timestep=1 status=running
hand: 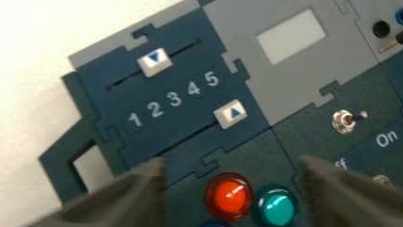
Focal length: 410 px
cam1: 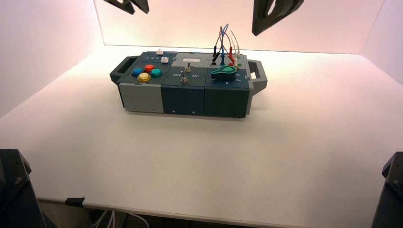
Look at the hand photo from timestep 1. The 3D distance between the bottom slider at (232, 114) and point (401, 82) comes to 14 centimetres.
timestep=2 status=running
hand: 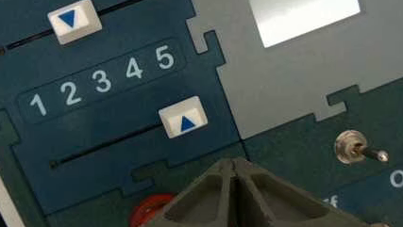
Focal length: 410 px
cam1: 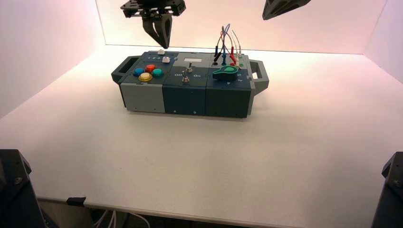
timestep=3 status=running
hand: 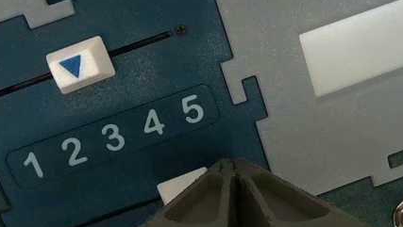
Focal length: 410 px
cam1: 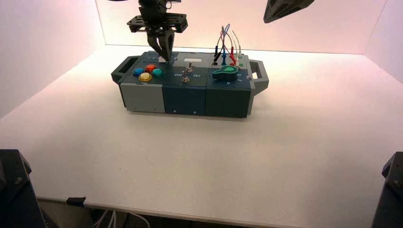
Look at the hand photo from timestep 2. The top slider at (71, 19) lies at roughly 16 centimetres from the camera.
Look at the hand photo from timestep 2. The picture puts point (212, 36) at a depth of 18 centimetres.
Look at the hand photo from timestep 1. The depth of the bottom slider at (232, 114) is 27 centimetres.
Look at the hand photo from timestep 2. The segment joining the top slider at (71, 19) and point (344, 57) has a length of 12 centimetres.
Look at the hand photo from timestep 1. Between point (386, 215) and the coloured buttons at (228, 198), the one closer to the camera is point (386, 215).
